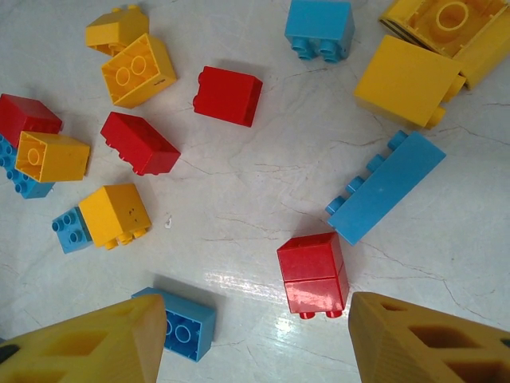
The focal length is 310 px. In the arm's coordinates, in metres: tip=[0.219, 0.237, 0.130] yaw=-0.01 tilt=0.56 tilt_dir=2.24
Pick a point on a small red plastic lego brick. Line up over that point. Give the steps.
Small red plastic lego brick: at (227, 97)
Where the gripper would land: (313, 250)
Gap right in the picture ≈ -0.057 m
Gap up in the picture ≈ 0.094 m
Picture right, in the arm's axes = (cos(yaw), sin(yaw)) = (cos(-0.01), sin(-0.01)) = (1.000, -0.010)
Picture up, in the arm's axes = (-sin(yaw), cos(yaw)) = (0.010, 1.000)
Move = gap right * picture right + gap up * picture up = -0.057 * (1.000, -0.010) + 0.094 * (0.010, 1.000) = (-0.056, 0.095) m
Goal = tip + move = (0.219, 0.237) + (-0.056, 0.095) = (0.163, 0.332) m
Distance to move = sqrt((-0.056)^2 + 0.095^2) = 0.110 m
Lined up before moving (within 0.02 m)? 0.110 >= 0.02, so no
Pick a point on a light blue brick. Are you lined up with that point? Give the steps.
Light blue brick: at (415, 155)
Where the gripper would land: (313, 250)
Gap right in the picture ≈ 0.050 m
Gap up in the picture ≈ 0.051 m
Picture right, in the arm's axes = (cos(yaw), sin(yaw)) = (cos(-0.01), sin(-0.01)) = (1.000, -0.010)
Picture up, in the arm's axes = (-sin(yaw), cos(yaw)) = (0.010, 1.000)
Move = gap right * picture right + gap up * picture up = 0.050 * (1.000, -0.010) + 0.051 * (0.010, 1.000) = (0.051, 0.050) m
Goal = tip + move = (0.219, 0.237) + (0.051, 0.050) = (0.270, 0.287) m
Distance to move = sqrt(0.051^2 + 0.050^2) = 0.071 m
Lined up (within 0.02 m)? 0.071 >= 0.02, so no
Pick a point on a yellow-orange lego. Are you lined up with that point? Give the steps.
Yellow-orange lego: at (49, 157)
Where the gripper would land: (313, 250)
Gap right in the picture ≈ -0.200 m
Gap up in the picture ≈ 0.060 m
Picture right, in the arm's axes = (cos(yaw), sin(yaw)) = (cos(-0.01), sin(-0.01)) = (1.000, -0.010)
Picture up, in the arm's axes = (-sin(yaw), cos(yaw)) = (0.010, 1.000)
Move = gap right * picture right + gap up * picture up = -0.200 * (1.000, -0.010) + 0.060 * (0.010, 1.000) = (-0.199, 0.062) m
Goal = tip + move = (0.219, 0.237) + (-0.199, 0.062) = (0.020, 0.299) m
Distance to move = sqrt((-0.199)^2 + 0.062^2) = 0.208 m
Lined up (within 0.02 m)? 0.208 >= 0.02, so no
